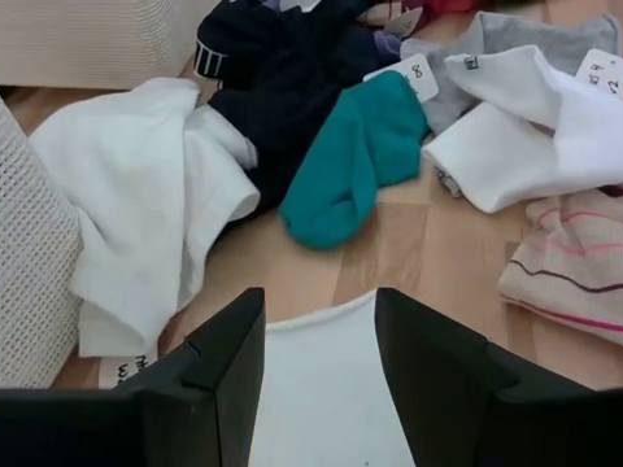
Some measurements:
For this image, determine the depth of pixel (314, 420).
19.7 cm
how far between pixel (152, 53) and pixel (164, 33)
2.4 cm
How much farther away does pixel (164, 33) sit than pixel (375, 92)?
9.8 cm
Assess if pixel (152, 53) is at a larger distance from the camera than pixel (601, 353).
Yes
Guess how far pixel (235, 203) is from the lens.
24.1 cm
